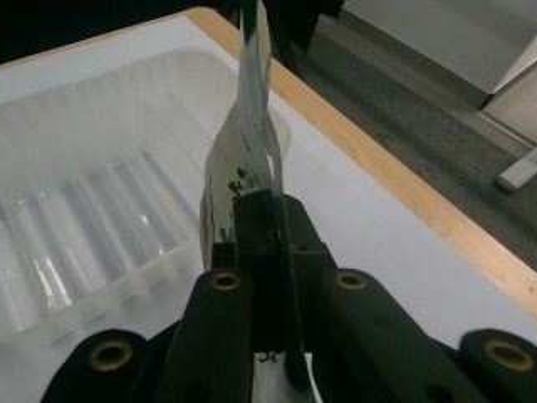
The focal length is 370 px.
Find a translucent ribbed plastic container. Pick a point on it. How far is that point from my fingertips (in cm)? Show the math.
Where the fingertips would meet: pixel (261, 222), depth ≈ 11.2 cm
Translucent ribbed plastic container: pixel (49, 187), depth ≈ 31.3 cm
Ahead = object depth - fingertip depth = 31.3 - 11.2 = 20.1 cm
Right of the fingertips ≈ -16.6 cm
Down from the fingertips ≈ -1.8 cm
Straight-line distance = sqrt(ahead^2 + right^2 + down^2) = sqrt(20.1^2 + (-16.6)^2 + (-1.8)^2) = 26.1 cm
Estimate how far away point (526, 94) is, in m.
1.548
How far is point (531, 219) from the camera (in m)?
1.178
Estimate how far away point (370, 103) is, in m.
1.446
